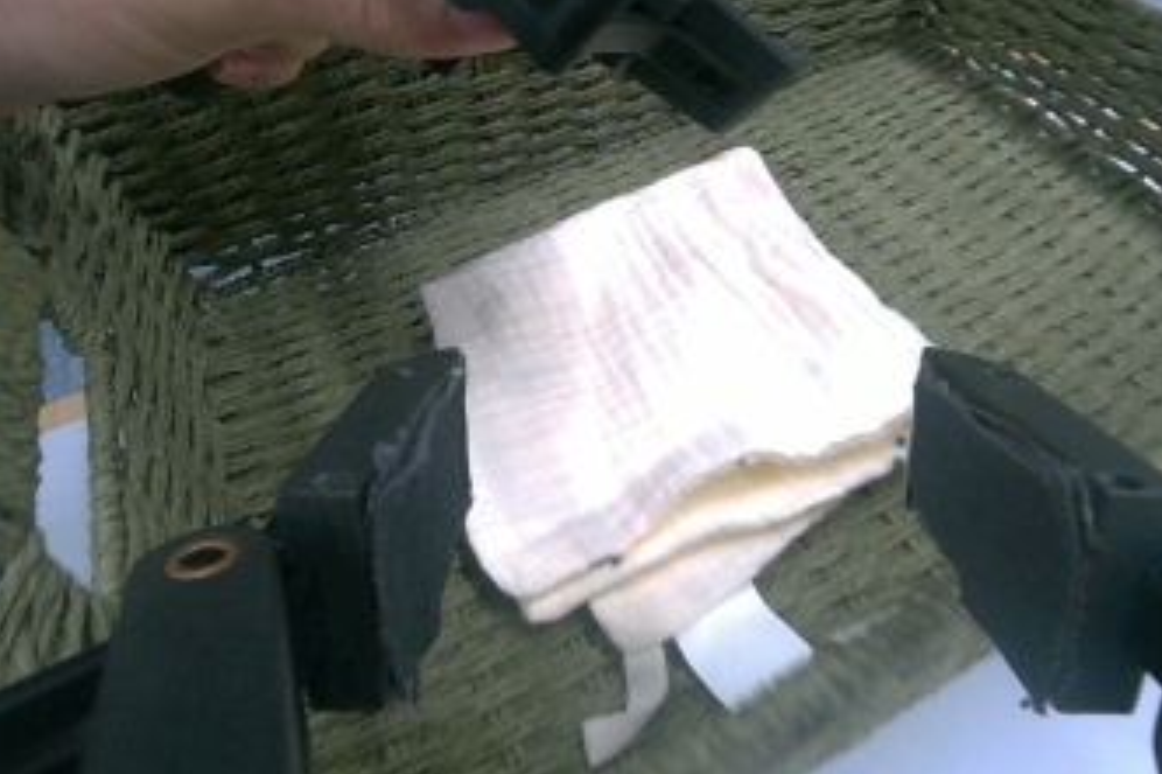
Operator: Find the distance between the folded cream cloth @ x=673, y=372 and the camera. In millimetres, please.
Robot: 246
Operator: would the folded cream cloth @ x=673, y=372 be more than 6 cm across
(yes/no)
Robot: yes
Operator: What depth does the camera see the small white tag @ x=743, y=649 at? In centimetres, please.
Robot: 20.8
